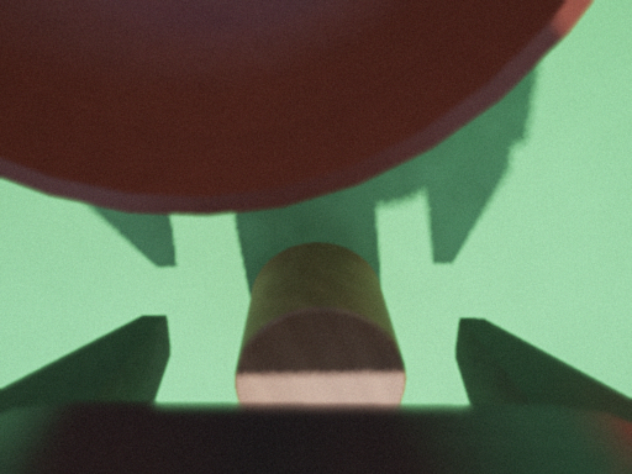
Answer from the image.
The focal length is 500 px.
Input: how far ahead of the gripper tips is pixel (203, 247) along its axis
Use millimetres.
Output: 18 mm
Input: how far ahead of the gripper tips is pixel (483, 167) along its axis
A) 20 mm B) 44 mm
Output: A)
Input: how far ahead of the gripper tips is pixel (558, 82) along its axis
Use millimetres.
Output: 20 mm
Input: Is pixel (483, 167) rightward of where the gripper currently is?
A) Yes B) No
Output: A)
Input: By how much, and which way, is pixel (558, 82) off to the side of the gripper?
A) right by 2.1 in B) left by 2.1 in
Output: A)
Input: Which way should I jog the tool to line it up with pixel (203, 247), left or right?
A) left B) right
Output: A)
